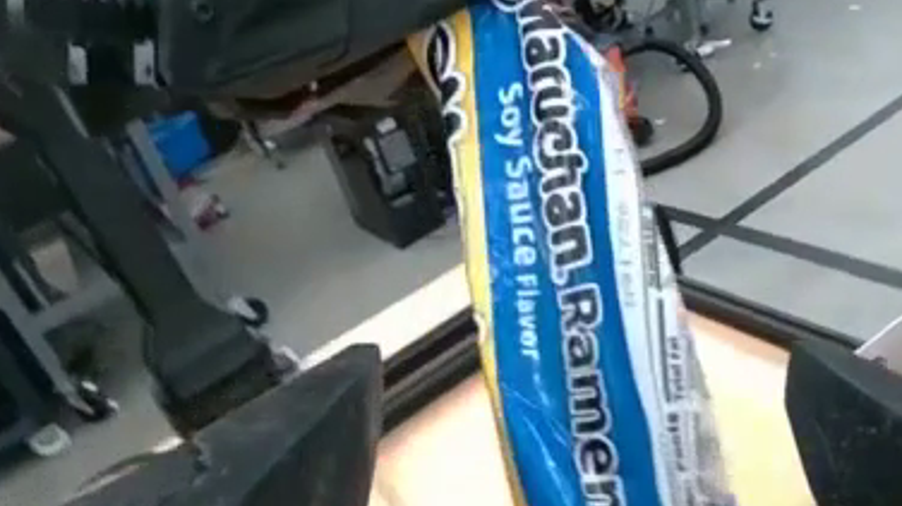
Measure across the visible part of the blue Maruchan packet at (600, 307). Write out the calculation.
Real span ≈ 3.7 cm
Endpoints: (480, 336), (676, 289)
Span in the image = √((676 - 480)² + (336 - 289)²) = 202 px
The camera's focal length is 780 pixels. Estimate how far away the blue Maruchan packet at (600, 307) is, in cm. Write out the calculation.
Distance = focal length × real span / span in the image = 780 × 3.7 / 202 = 14.3 cm
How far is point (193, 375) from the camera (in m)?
0.541
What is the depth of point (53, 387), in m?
2.440
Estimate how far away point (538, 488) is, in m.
0.134
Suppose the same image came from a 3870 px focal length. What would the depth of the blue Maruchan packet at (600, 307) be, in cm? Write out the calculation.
Distance = focal length × real span / span in the image = 3870 × 3.7 / 202 = 70.9 cm
